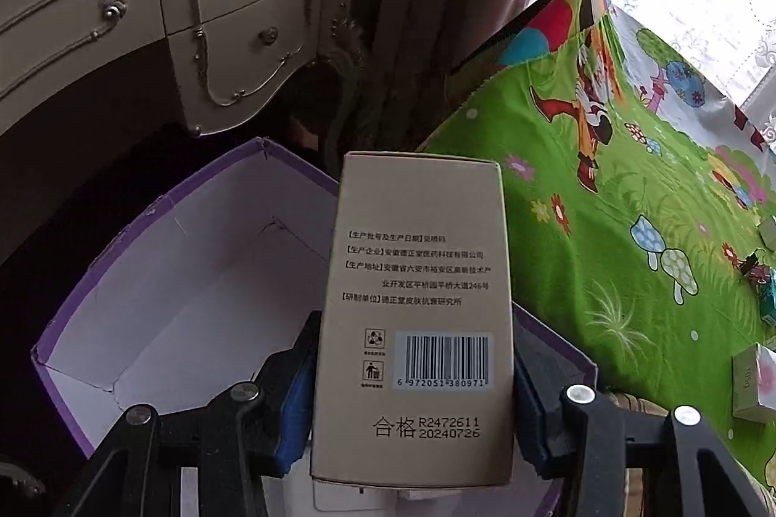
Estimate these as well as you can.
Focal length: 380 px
The width of the tall beige box seen at (415, 357) is 5.0 cm.
Looking through the camera, the tall beige box seen at (415, 357) is about 9.1 cm away.
